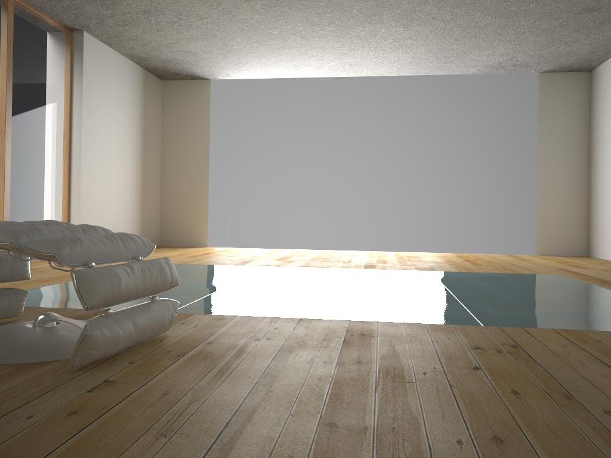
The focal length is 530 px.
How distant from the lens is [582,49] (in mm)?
6116

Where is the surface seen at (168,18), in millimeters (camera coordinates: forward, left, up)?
(5335, 1381, 1968)

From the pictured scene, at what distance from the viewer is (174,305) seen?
2028 mm

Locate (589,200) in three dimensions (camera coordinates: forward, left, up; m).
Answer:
(6.97, -3.75, 0.17)

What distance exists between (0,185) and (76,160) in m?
1.09

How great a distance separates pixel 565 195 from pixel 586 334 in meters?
5.43

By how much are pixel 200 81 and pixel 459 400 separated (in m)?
7.09

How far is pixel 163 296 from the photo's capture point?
3.02 m

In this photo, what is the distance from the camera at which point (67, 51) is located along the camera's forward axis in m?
5.69

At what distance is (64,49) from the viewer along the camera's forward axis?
5.65 metres

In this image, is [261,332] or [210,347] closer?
[210,347]

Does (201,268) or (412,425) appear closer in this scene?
(412,425)

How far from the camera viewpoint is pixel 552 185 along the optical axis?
706cm

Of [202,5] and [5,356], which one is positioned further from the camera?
[202,5]

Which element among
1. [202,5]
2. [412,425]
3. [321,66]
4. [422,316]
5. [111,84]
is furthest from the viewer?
[321,66]

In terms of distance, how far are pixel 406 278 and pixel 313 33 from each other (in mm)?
2999

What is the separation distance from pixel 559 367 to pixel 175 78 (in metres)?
7.03

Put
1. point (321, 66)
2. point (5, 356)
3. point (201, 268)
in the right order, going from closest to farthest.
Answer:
point (5, 356) → point (201, 268) → point (321, 66)

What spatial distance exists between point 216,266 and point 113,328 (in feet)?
10.4

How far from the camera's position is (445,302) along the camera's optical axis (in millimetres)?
2946

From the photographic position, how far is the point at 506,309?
2760 mm

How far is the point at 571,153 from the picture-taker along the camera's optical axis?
703 centimetres

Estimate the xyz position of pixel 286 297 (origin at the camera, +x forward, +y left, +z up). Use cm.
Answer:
(303, 11, -49)
